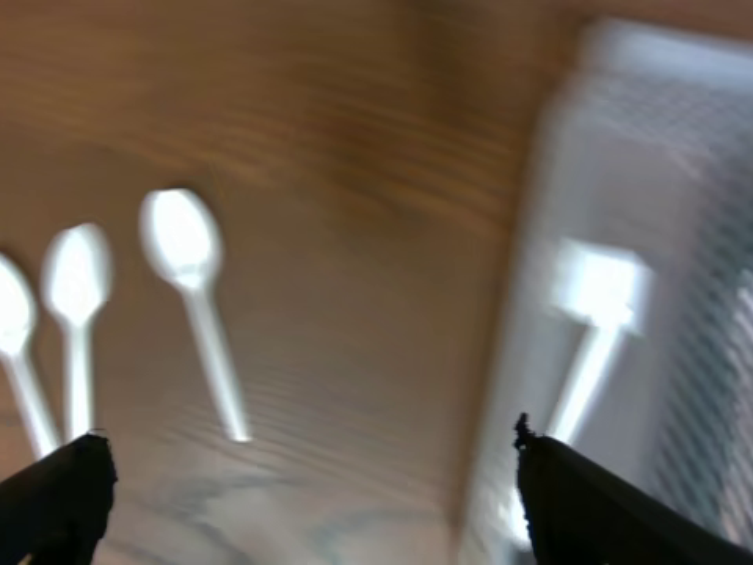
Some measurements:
Question: Am I to the right of the white spoon located at (179, 237), meaning I should slide left? (yes/no)
Answer: yes

Question: Forward distance along the approach axis, fingertips to the white spoon located at (179, 237) in centimetres? A rough figure will do.
Answer: 24 cm along the approach axis.

